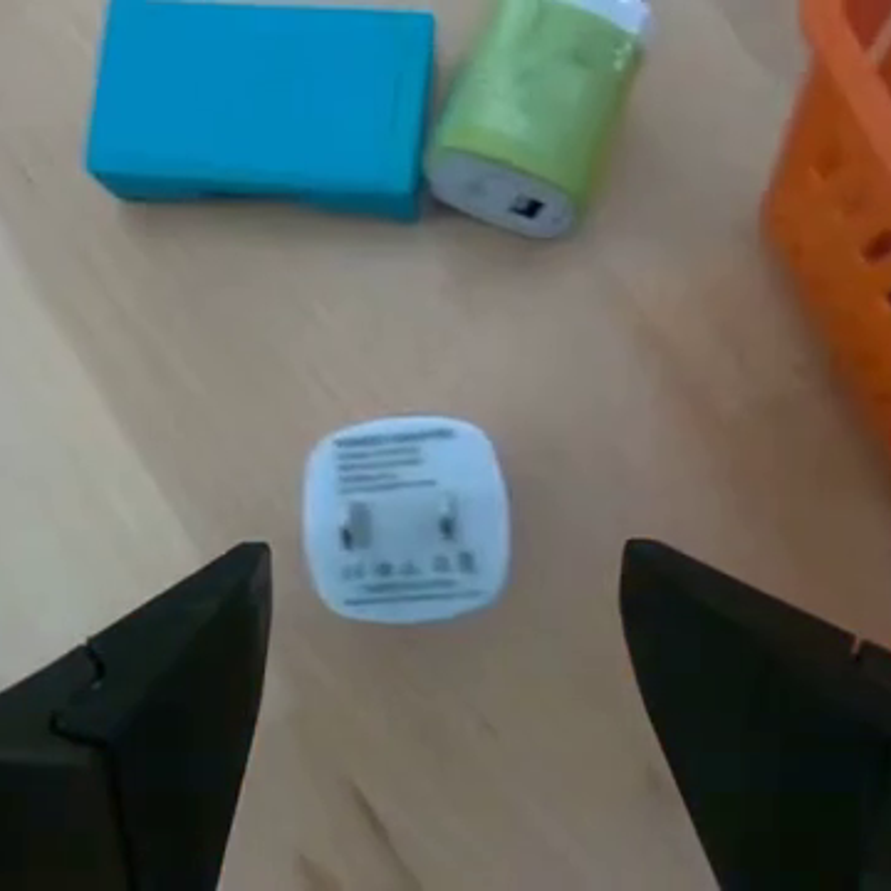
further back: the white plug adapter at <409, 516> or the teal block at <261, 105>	The teal block
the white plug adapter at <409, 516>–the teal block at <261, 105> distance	3.2 inches
